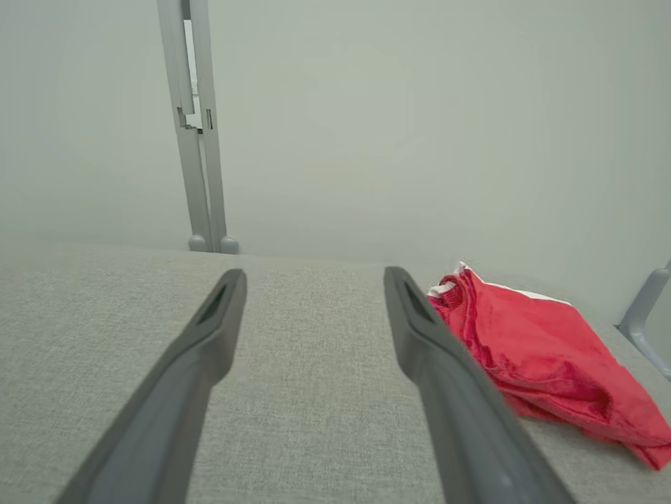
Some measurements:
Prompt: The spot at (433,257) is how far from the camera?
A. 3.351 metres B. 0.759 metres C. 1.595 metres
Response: B. 0.759 metres

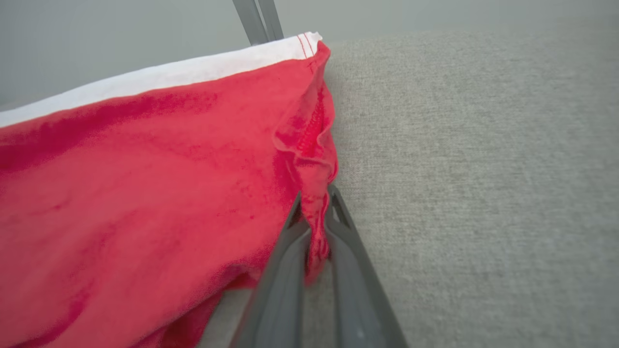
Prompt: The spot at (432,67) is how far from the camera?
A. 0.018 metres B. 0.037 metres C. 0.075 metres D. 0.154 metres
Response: D. 0.154 metres

